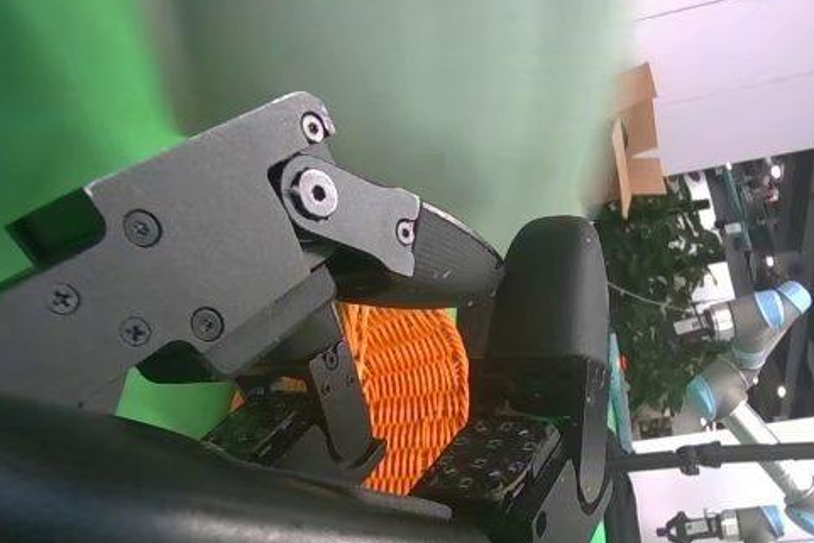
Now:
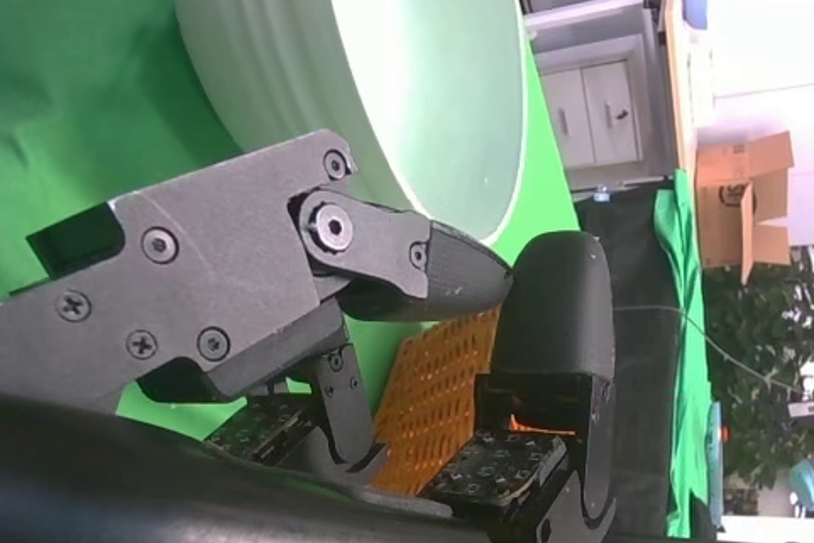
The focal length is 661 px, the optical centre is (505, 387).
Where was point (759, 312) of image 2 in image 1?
[647, 245]
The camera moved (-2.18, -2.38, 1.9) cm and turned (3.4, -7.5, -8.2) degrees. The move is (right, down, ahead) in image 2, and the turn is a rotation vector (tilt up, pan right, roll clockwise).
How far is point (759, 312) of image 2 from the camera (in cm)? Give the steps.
Match in image 1: (647, 245)
Lens distortion: small
Corrected for the turn = (647, 245) rotated by (-3.4, 7.5, 8.2) degrees = (755, 309)
Parallax in x = 755 − 759 = -4 px, too small to triangulate
Estimated depth ≈ 444.7 cm
